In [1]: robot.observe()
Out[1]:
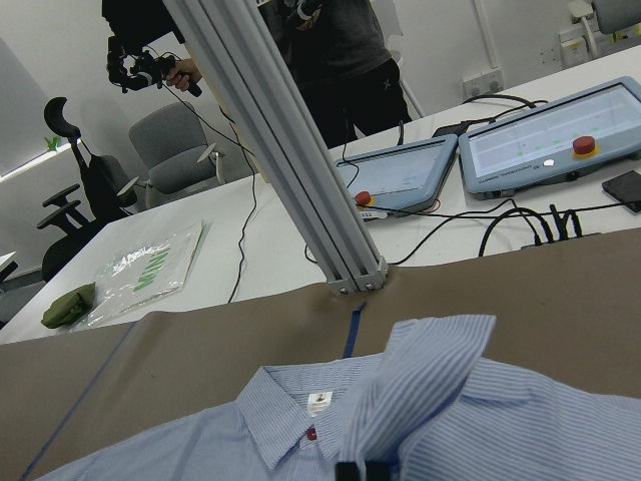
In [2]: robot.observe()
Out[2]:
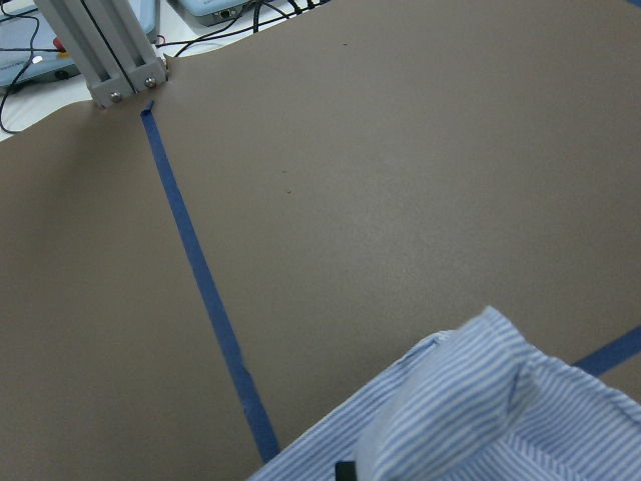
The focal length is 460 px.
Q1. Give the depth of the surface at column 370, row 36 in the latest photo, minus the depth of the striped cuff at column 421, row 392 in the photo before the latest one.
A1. 22.9 centimetres.

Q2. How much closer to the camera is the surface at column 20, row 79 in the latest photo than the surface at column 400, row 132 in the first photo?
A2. 41.2 centimetres.

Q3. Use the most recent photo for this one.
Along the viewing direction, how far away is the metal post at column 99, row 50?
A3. 38.0 centimetres.

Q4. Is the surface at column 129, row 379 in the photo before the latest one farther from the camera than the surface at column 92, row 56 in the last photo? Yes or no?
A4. Yes.

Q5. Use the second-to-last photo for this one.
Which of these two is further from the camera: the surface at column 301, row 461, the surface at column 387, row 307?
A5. The surface at column 387, row 307.

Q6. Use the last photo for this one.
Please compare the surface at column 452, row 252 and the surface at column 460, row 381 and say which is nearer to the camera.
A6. The surface at column 460, row 381.

